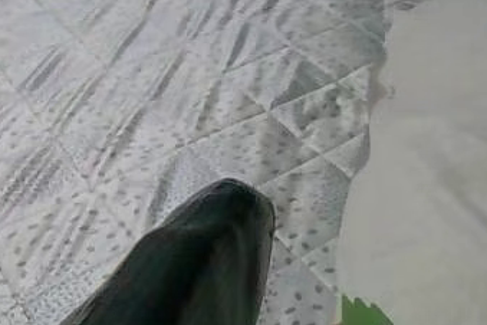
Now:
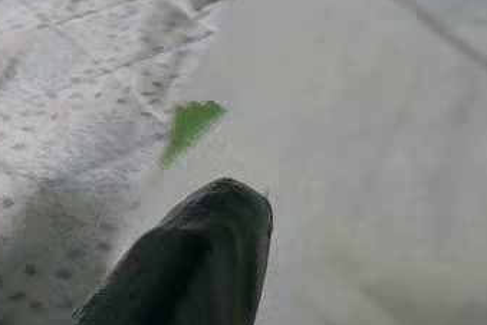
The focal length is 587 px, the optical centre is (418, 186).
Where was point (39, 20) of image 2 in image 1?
[176, 140]
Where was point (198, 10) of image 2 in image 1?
[303, 129]
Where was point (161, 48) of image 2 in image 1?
[278, 170]
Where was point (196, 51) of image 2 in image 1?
[306, 172]
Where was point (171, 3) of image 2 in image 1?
[279, 122]
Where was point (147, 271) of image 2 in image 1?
on the gripper
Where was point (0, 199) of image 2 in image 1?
hidden
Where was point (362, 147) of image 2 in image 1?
out of view
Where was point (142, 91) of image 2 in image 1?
hidden
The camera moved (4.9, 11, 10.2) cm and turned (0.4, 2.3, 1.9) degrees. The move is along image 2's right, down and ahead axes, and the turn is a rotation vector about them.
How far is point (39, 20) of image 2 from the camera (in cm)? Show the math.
In image 1: (176, 140)
Lens distortion: small
Corrected for the turn = (176, 140) rotated by (-0.4, -2.3, -1.9) degrees = (147, 152)
Disparity in y = 152 - 20 = 132 px
Pixels from centre = 152 - 186 = -34 px
Depth = (focal length * move down - pixels from centre * move ahead) / disparity = (587 * 11 - (-34) * 10.2) / 132 = (6457 - (-346.8)) / 132 = 6803.8 / 132 = 51.5 cm
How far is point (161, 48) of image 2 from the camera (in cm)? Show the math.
In image 1: (278, 170)
Lens distortion: small
Corrected for the turn = (278, 170) rotated by (-0.4, -2.3, -1.9) degrees = (252, 179)
Disparity in y = 179 - 48 = 131 px
Pixels from centre = 179 - 186 = -7 px
Depth = (focal length * move down - pixels from centre * move ahead) / disparity = (587 * 11 - (-7) * 10.2) / 131 = (6457 - (-71.4)) / 131 = 6528.4 / 131 = 49.8 cm
